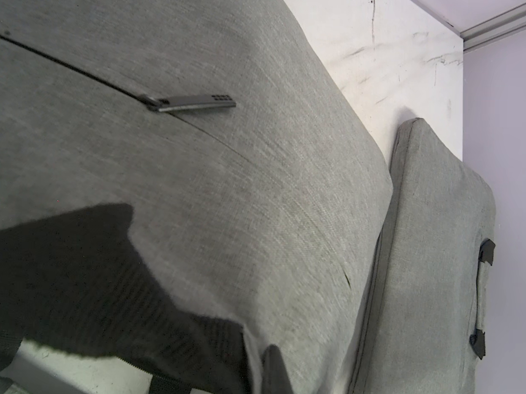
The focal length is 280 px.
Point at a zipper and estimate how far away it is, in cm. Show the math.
Position in the image: (179, 103)
Endpoints: (143, 103), (235, 103)
Size in pixels = 235 − 143 = 92 px
Actual size ≈ 5.0 cm
Depth = focal length × actual size ÷ size in pixels = 280 × 5.0 ÷ 92 = 15.2 cm
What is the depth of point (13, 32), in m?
0.131
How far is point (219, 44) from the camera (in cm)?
17.8
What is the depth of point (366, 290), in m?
0.378
